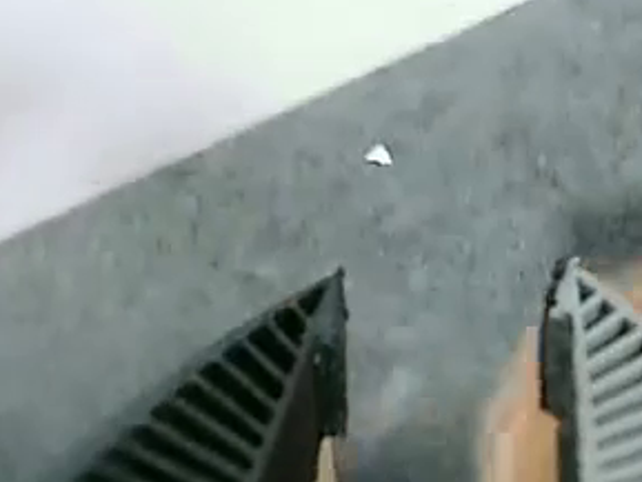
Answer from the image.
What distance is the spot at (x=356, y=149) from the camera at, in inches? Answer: 17.5 inches
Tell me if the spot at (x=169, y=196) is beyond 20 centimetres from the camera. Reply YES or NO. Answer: YES
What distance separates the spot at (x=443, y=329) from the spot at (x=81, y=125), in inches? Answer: 7.0 inches
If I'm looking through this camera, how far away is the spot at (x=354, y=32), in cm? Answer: 43.9 centimetres
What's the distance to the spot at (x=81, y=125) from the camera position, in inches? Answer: 17.2 inches
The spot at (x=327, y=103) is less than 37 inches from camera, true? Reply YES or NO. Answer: YES
